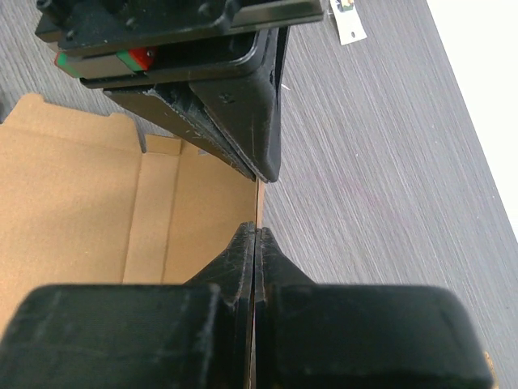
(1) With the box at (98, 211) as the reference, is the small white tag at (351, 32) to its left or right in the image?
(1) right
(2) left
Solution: 1
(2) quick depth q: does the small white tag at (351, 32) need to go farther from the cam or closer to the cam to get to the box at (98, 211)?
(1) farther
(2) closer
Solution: 2
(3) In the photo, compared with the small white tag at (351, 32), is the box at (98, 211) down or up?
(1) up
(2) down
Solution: 2
